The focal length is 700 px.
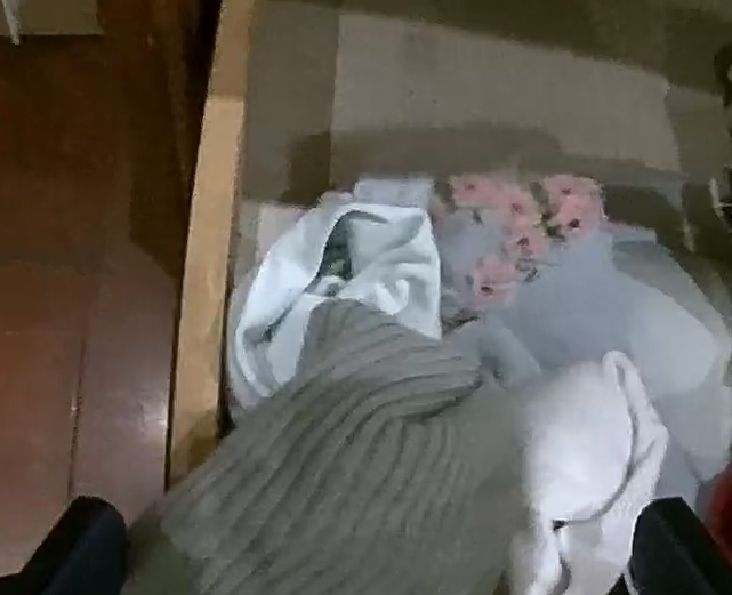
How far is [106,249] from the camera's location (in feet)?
1.58

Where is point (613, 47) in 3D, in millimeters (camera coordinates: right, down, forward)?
(108, -109, 279)

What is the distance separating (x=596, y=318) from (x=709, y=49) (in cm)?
18.7

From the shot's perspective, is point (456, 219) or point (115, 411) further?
point (115, 411)

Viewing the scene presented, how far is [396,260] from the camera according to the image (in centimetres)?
14.0

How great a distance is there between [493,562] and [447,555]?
1.4cm

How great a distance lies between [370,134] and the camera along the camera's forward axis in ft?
0.81

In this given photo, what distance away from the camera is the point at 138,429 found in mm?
461

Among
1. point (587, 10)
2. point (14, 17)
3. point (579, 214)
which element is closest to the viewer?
point (579, 214)

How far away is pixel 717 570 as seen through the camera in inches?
3.26

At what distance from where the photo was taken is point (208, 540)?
114 millimetres

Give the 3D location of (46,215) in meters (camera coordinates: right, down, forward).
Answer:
(-0.236, -0.061, 0.478)

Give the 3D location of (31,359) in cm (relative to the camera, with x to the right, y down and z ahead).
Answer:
(-23.7, 4.3, 45.6)

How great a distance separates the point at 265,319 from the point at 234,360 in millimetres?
13

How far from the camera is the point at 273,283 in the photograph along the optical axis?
0.479 feet

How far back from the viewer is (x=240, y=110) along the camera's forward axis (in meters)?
0.17

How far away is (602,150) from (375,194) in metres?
0.11

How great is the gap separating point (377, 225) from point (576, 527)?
7.7cm

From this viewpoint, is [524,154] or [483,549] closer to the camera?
[483,549]

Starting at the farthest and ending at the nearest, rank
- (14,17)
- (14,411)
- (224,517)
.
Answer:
(14,411)
(14,17)
(224,517)

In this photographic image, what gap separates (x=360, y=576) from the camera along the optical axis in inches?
4.57

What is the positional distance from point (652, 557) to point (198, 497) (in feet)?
0.25

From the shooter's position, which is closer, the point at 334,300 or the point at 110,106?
the point at 334,300
